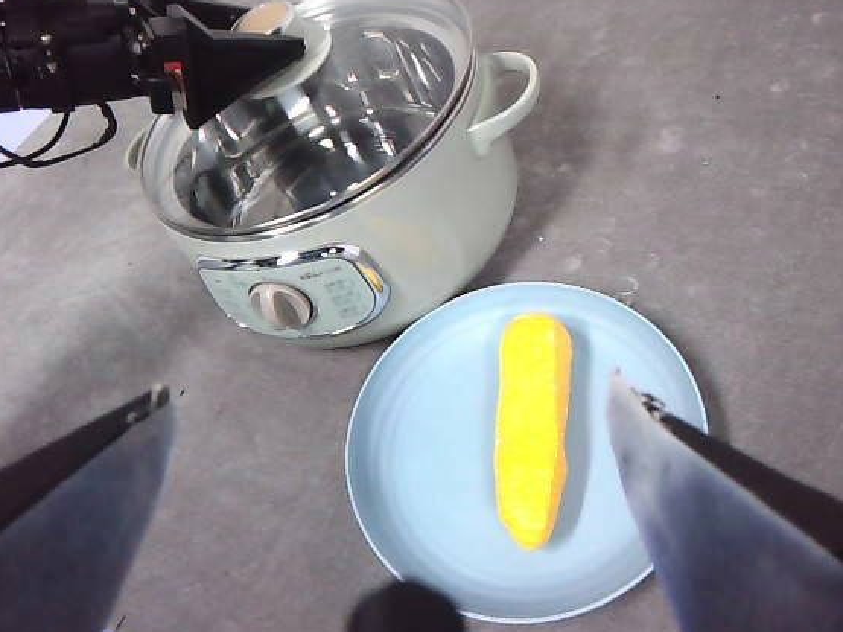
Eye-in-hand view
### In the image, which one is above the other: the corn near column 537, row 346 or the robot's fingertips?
The corn near column 537, row 346

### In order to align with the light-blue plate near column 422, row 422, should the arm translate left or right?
Right

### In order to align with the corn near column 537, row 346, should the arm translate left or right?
Right

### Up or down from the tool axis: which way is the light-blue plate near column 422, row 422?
Down

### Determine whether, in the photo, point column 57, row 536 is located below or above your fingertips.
Below

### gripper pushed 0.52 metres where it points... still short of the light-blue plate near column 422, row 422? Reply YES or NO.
NO

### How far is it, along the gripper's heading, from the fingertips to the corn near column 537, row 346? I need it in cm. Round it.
~24 centimetres

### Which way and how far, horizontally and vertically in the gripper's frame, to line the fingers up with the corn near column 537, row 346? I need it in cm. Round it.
8 centimetres right / 11 centimetres down

